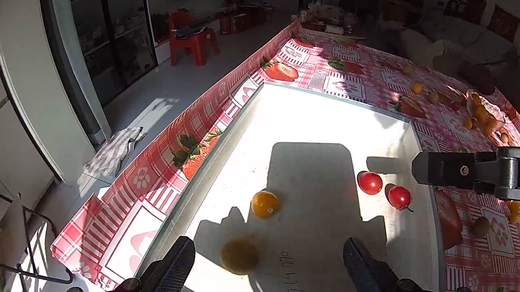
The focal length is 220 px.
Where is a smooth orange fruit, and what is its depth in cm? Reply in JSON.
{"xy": [265, 202], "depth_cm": 17.5}
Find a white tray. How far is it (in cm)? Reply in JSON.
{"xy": [301, 145], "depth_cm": 24.4}
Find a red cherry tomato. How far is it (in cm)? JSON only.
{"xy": [369, 182], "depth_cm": 19.1}
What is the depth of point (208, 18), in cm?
233.4
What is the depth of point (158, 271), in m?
0.08
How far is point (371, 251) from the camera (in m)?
0.17
